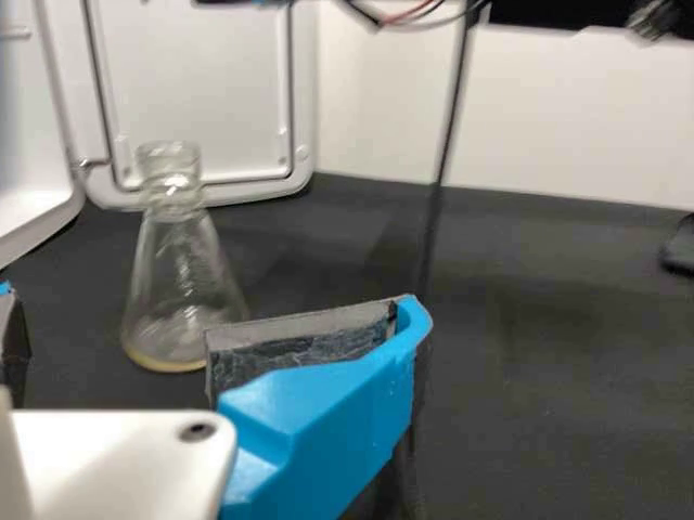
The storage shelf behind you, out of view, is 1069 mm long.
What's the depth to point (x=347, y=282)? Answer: Maybe 42.5 centimeters.
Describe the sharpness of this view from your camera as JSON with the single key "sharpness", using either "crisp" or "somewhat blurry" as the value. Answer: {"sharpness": "somewhat blurry"}
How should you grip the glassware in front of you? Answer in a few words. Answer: Gently, since glass can break
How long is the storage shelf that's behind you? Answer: The storage shelf is 1069 mm long.
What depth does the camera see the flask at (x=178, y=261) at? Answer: The camera is 29.2 centimeters from the flask at (x=178, y=261).
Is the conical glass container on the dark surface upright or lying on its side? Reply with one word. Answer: Upright
